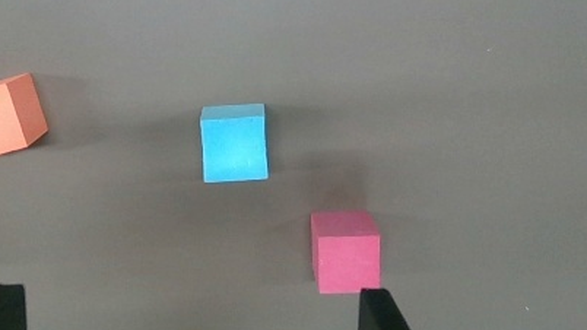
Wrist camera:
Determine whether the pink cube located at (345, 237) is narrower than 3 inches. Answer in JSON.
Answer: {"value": true}
